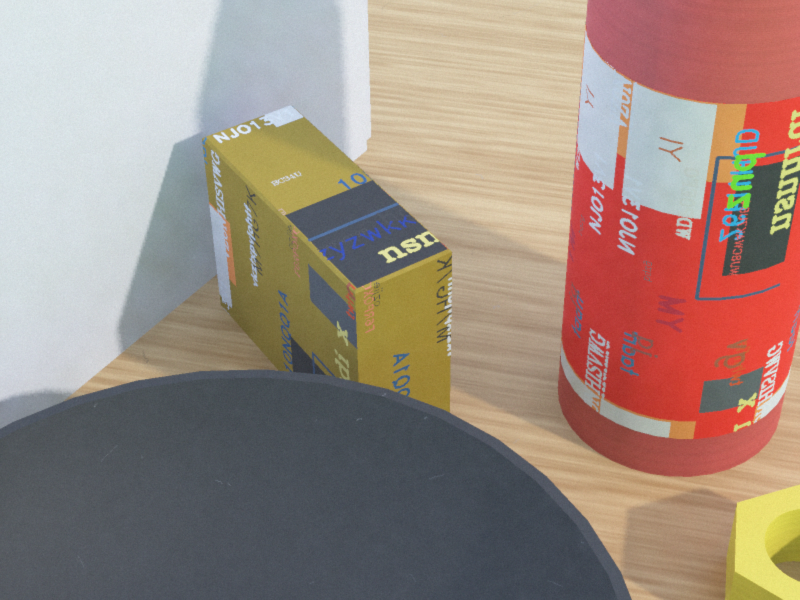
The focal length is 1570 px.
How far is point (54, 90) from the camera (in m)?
0.401
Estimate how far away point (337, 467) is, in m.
0.397
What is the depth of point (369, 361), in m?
0.409
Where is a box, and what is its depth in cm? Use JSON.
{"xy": [326, 261], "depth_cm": 40.0}
